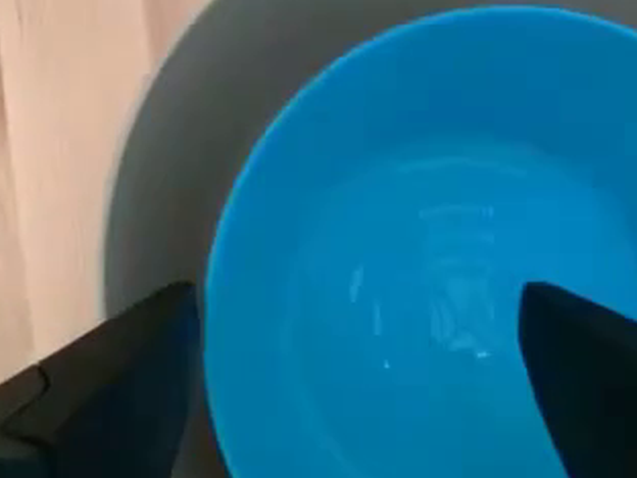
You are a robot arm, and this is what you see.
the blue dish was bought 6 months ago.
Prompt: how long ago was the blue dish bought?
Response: it was bought 6 months ago.

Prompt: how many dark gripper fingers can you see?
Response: two fingers

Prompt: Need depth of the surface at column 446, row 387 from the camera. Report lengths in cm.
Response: 17.8

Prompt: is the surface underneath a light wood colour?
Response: yes, it is

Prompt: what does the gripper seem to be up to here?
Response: it seems to be stacking or unstacking round dishes.

